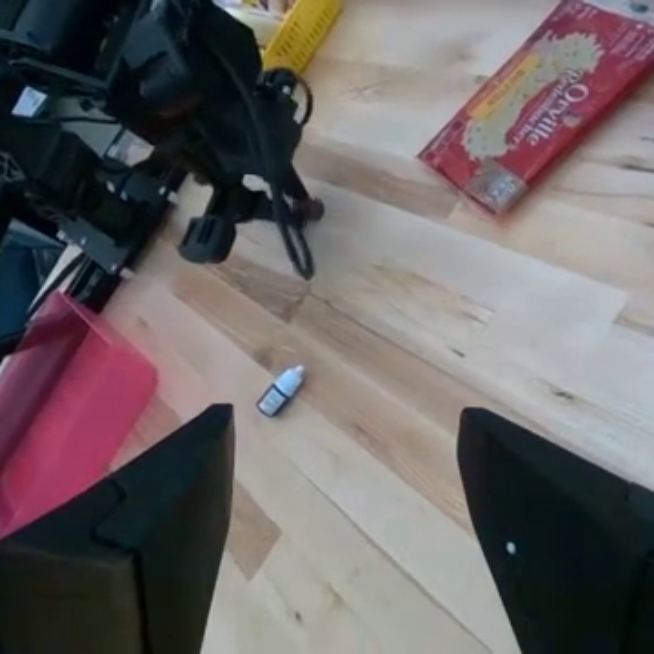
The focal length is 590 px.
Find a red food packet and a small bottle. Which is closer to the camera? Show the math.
Red food packet: pixel (589, 53), depth ~ 42.0 cm
Small bottle: pixel (286, 384), depth ~ 47.8 cm
Depths: 42.0 < 47.8
Answer: red food packet
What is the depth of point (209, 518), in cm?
8.6
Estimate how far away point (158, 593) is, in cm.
6.6
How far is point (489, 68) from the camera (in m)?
0.492
